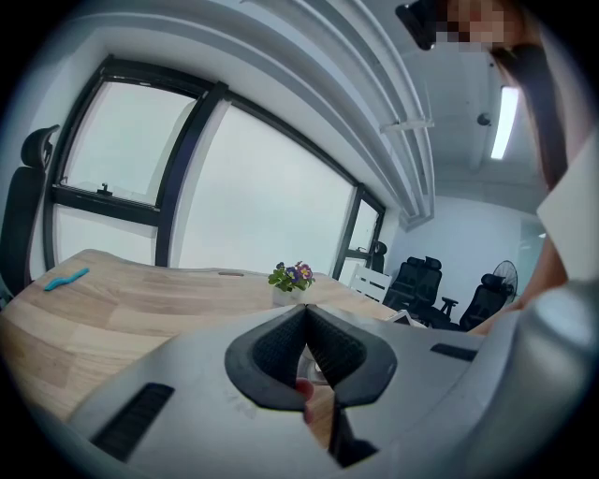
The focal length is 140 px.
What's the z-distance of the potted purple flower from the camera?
18.2 inches
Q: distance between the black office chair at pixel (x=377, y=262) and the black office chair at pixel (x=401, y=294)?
17.7 inches
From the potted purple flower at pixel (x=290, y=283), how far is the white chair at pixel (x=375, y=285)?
40.9 inches
